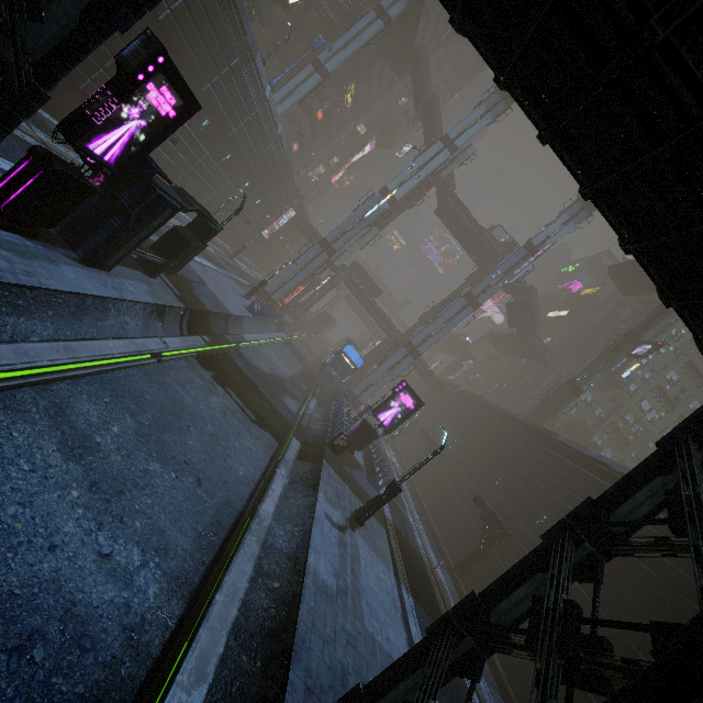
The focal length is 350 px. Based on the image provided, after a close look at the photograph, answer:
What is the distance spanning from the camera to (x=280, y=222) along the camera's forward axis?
56.8 m

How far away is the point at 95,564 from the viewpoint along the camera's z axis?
634 centimetres

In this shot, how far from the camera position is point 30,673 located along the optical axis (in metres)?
4.69

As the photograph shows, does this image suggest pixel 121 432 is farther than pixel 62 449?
Yes

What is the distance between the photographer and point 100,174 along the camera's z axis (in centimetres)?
1020

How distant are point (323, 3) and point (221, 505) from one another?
2647 inches

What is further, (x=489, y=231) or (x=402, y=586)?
(x=489, y=231)

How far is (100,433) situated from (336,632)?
7.70m

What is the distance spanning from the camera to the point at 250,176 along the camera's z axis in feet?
133

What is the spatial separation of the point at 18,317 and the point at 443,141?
42.9 m

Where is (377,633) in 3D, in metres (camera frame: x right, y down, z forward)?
(0.77, 8.44, 10.53)

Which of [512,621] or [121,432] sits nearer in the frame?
[512,621]

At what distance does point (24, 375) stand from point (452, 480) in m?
35.8

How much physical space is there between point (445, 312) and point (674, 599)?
2981cm

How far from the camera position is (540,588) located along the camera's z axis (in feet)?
22.7

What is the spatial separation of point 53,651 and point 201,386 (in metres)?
10.5

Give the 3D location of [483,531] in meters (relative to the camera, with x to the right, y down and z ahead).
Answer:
(9.54, 12.94, 25.33)

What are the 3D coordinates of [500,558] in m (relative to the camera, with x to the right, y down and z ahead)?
(10.31, 14.34, 24.34)

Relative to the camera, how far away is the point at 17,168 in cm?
858

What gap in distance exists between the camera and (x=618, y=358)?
41.7 m

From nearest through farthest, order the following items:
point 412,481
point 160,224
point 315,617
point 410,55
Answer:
1. point 315,617
2. point 160,224
3. point 412,481
4. point 410,55

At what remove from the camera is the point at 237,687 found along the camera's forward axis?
6574mm

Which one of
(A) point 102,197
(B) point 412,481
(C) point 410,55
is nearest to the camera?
(A) point 102,197
